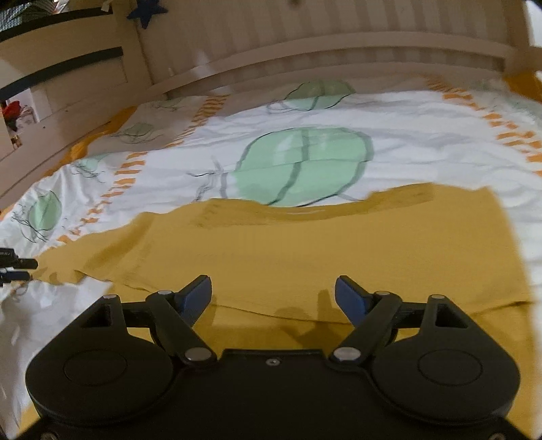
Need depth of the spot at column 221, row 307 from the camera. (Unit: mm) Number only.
195
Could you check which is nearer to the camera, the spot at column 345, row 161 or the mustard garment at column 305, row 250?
mustard garment at column 305, row 250
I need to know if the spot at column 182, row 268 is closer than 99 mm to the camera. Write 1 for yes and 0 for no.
0
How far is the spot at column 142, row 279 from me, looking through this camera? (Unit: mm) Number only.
244
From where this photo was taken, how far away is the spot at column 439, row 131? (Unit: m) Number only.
0.343
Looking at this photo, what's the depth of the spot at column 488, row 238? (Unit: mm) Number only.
161
